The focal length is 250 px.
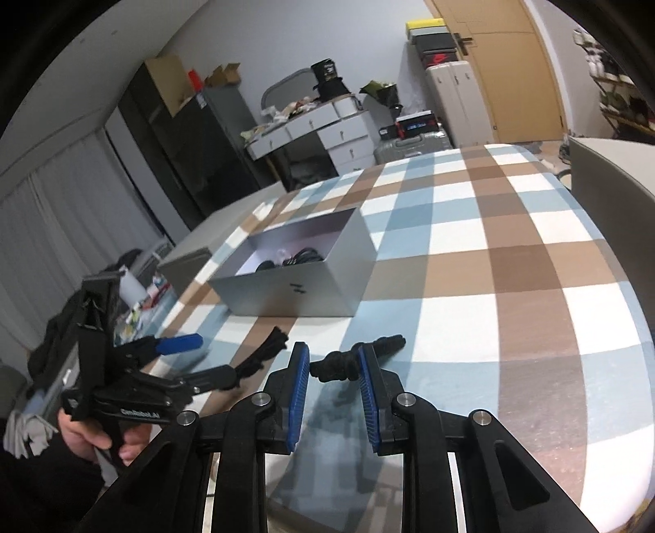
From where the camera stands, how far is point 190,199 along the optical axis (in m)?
2.347

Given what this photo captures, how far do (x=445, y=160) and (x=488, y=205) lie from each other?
0.801 feet

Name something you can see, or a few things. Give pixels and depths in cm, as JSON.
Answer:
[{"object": "checked tablecloth", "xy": [512, 287], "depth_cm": 17.3}]

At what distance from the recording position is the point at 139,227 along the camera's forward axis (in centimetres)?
254.0

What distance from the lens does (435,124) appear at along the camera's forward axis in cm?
113.7

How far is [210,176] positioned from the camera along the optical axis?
79.81 inches

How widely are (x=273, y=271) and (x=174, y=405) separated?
0.471 ft

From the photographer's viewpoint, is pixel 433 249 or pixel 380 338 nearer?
pixel 380 338

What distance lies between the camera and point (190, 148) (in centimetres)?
183.3

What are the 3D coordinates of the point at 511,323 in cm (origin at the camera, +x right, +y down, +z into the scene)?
(12.9, 2.8, 15.1)

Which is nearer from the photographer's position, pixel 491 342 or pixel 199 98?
pixel 491 342

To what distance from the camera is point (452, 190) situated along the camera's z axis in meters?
0.336

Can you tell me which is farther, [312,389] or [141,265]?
[141,265]

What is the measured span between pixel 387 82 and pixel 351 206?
1848 mm

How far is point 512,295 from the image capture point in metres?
0.167

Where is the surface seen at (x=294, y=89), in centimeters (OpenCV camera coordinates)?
(-34.2, -166.1, 165.4)

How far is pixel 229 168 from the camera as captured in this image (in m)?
1.902

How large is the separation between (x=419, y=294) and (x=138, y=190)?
3.577 metres
